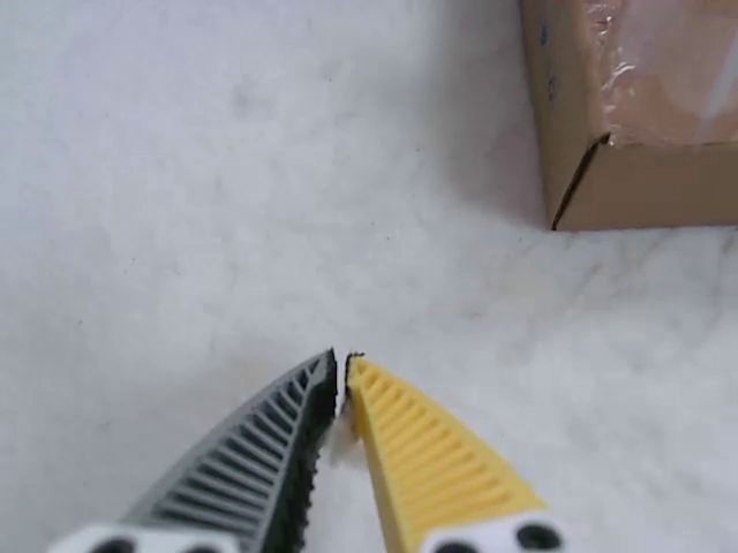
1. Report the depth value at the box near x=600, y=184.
14 centimeters
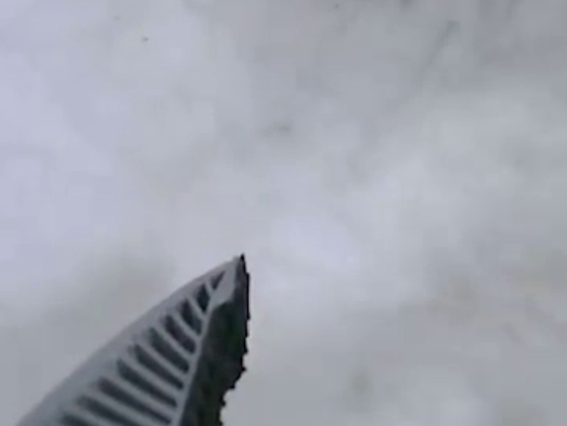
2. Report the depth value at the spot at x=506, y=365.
14 centimeters
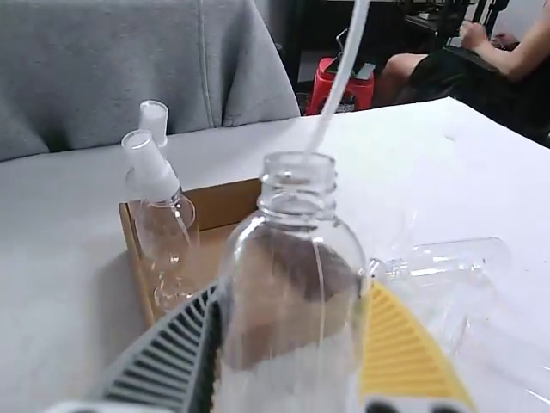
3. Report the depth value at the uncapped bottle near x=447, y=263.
38 centimeters
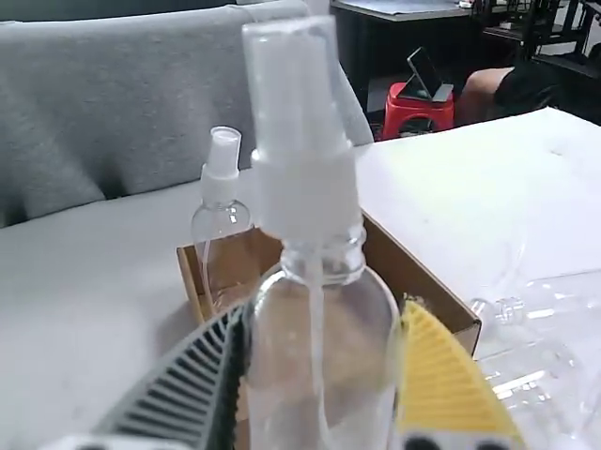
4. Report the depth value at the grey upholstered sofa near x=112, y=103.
40 centimeters
